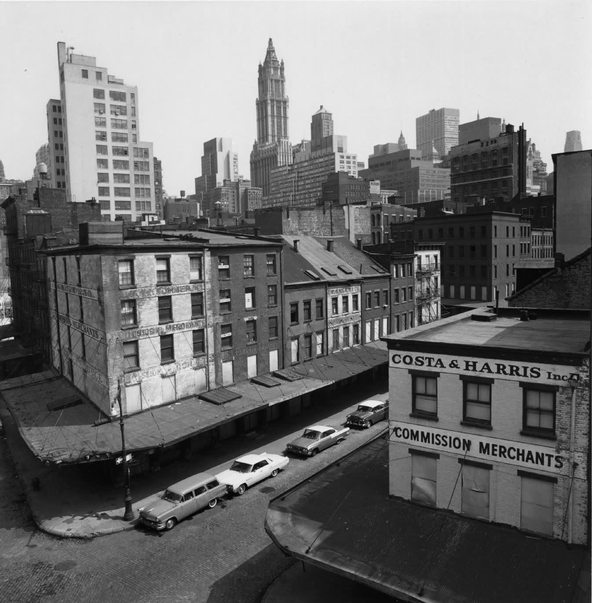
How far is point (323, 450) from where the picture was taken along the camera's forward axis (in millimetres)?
35875

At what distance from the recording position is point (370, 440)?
30.2 m

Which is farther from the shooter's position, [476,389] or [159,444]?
[159,444]

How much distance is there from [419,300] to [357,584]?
43977mm

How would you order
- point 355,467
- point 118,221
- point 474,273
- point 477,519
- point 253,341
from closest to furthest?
point 477,519 → point 355,467 → point 118,221 → point 253,341 → point 474,273

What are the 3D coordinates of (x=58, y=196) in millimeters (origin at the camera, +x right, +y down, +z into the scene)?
(-26117, -11500, 58469)

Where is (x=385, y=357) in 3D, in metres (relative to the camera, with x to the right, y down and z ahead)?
(8.18, 5.13, 48.91)

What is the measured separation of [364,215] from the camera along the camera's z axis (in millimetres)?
78688

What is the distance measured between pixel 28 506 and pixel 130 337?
1091 centimetres

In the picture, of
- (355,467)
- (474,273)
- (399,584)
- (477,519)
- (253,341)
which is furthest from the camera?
(474,273)

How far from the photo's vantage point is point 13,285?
210 feet

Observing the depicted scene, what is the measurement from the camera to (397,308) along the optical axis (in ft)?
189

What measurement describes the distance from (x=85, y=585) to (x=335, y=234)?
54.0 m

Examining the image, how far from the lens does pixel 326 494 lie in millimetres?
23594

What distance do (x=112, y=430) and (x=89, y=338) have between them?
24.1ft

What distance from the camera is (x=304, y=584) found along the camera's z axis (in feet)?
68.4

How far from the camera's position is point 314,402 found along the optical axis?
4625cm

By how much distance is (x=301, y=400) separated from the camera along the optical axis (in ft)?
147

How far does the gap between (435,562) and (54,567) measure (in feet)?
54.4

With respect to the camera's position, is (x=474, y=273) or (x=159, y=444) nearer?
(x=159, y=444)

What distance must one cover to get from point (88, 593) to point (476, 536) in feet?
50.5

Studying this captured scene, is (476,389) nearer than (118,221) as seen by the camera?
Yes

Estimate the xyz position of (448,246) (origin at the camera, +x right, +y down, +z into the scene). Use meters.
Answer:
(22.22, -7.93, 77.38)
